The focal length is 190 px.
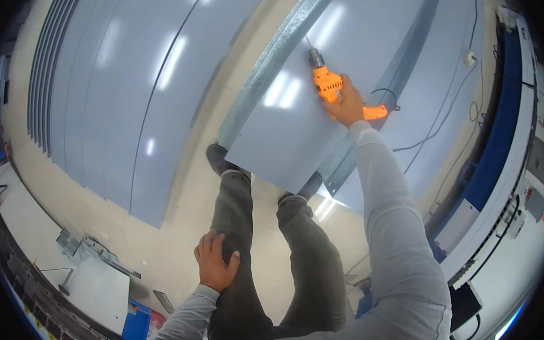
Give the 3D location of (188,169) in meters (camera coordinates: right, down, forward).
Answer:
(-0.405, -0.001, 0.858)

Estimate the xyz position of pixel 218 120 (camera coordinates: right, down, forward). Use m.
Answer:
(-0.227, -0.212, 0.770)

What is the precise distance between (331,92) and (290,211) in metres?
0.528

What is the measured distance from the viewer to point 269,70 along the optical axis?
0.678 metres

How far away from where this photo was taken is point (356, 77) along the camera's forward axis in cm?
174.8

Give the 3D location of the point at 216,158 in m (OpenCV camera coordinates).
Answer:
(-0.245, -0.051, 0.815)

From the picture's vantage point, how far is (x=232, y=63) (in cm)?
67.8

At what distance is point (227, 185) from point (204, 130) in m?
0.262

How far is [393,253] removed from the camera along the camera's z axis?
0.723 ft

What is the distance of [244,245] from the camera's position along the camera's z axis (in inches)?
23.20

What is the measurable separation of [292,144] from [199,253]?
0.434 meters

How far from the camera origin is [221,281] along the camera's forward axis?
41.4 cm

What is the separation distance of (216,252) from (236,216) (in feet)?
0.709

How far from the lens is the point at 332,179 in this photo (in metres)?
0.914

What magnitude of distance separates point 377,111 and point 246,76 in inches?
20.41

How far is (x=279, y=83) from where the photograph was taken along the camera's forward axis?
10.746 feet

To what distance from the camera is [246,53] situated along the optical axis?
0.657 metres

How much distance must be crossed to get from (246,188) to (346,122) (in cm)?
48.9
